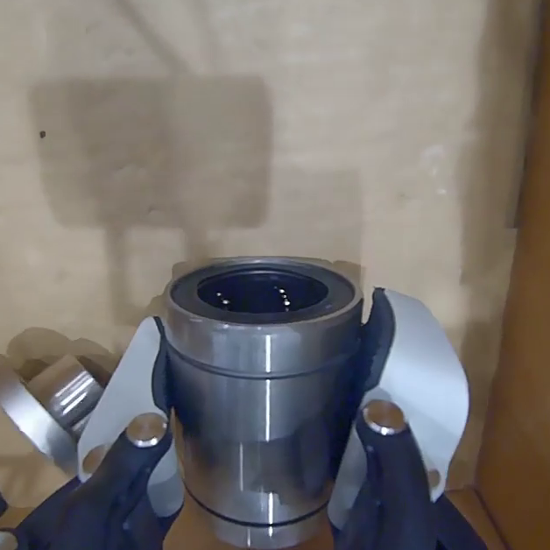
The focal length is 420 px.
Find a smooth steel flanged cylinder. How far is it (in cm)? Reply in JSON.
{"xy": [264, 334], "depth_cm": 8.6}
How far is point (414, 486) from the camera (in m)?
0.071
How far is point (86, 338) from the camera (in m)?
0.149
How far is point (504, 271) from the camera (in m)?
0.131
